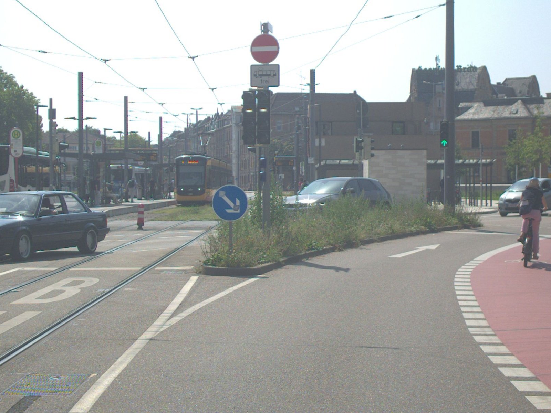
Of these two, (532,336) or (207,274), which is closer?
(532,336)

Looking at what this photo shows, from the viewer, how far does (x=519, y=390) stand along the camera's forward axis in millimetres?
8694

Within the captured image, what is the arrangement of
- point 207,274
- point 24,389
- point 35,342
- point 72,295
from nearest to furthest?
1. point 24,389
2. point 35,342
3. point 72,295
4. point 207,274

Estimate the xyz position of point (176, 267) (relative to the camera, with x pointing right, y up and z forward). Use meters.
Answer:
(-1.68, -1.04, 20.00)

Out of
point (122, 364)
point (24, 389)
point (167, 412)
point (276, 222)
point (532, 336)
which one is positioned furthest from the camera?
point (276, 222)

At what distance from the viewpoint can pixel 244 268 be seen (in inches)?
747

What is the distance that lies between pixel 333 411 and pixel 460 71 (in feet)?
97.0

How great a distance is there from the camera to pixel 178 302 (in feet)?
47.7

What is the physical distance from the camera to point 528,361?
10.2m

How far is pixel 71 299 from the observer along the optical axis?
14.7 m

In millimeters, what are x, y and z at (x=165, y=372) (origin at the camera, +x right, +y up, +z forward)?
(-859, -1287, 9221)

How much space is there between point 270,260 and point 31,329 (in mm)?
8375

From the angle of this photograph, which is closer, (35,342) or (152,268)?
(35,342)

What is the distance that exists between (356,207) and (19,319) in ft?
60.5

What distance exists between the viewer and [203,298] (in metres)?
15.1

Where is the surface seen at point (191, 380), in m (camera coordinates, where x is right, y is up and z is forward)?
(-0.63, -1.30, 8.89)

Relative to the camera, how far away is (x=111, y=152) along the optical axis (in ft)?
206

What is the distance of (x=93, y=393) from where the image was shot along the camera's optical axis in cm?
816

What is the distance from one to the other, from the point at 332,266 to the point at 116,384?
12.2 m

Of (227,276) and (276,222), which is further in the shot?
(276,222)

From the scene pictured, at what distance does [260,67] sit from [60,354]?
13.8 meters

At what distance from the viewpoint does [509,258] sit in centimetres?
2338

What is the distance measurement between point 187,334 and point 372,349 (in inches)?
78.2
